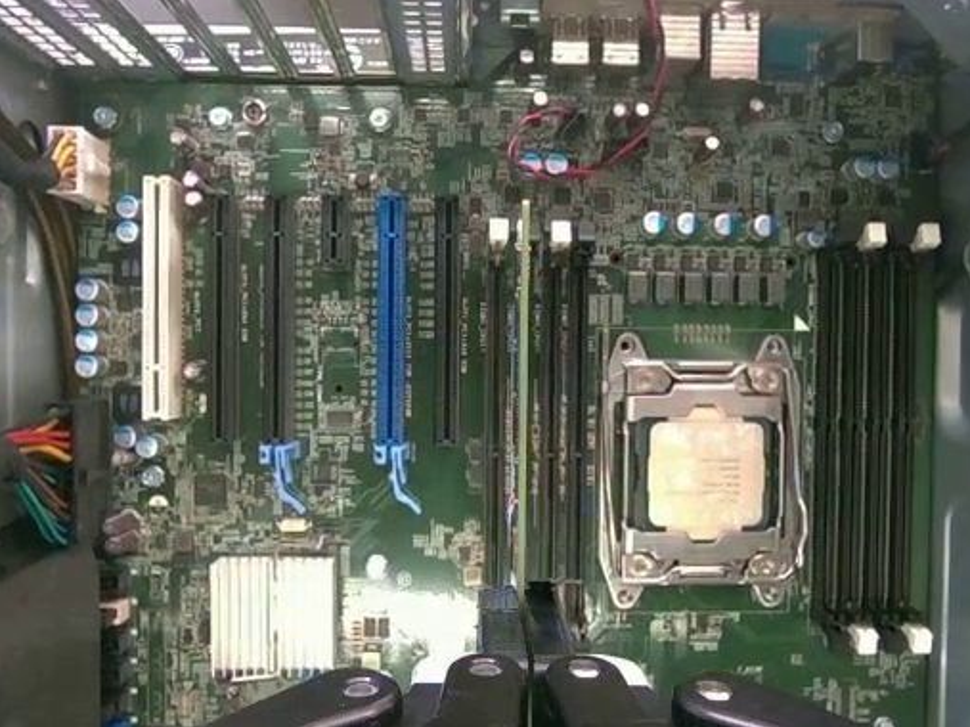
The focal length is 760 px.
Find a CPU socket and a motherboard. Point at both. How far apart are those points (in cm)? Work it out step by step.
CPU socket: pixel (703, 506), depth ~ 27.7 cm
Motherboard: pixel (414, 372), depth ~ 27.9 cm
Offset in the image plane ~ 11.7 cm
Depth offset = 27.9 - 27.7 = 0.2 cm
Distance = sqrt(offset in the image plane**2 + depth offset**2) = sqrt(11.7**2 + 0.2**2) = 11.7 cm
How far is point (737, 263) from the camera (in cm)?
28.2
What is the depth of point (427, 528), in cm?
28.1
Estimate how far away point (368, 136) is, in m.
0.278
